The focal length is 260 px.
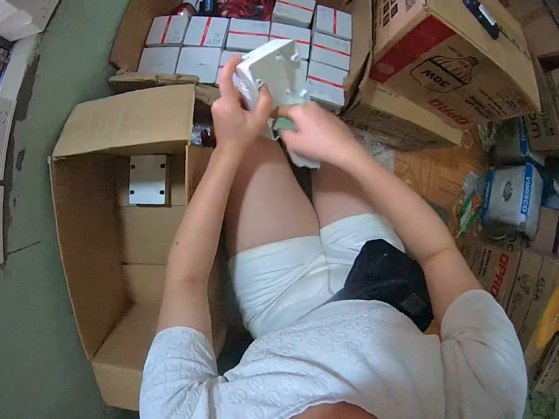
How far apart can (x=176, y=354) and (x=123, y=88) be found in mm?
574

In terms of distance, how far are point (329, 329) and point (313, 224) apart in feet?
0.954

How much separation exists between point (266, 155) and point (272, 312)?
10.97 inches

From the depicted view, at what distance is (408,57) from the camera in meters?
0.505

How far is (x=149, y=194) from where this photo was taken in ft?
2.070

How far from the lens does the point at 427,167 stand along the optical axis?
1.085 meters

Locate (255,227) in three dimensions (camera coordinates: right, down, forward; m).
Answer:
(-0.043, 0.032, 0.466)

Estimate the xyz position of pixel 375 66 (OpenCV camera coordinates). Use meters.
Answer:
(0.255, -0.363, 0.557)

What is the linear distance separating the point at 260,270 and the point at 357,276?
0.573 feet

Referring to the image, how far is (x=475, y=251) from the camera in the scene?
3.871ft

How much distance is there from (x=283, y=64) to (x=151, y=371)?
18.81 inches

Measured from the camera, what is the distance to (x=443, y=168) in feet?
3.620

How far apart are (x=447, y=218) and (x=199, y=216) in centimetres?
127.1

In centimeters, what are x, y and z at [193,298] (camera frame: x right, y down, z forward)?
(-11.7, 12.3, 33.2)

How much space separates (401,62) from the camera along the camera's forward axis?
52.7 centimetres

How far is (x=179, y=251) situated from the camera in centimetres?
35.1

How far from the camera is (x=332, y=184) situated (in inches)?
20.95

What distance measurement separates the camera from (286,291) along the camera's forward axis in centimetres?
43.5
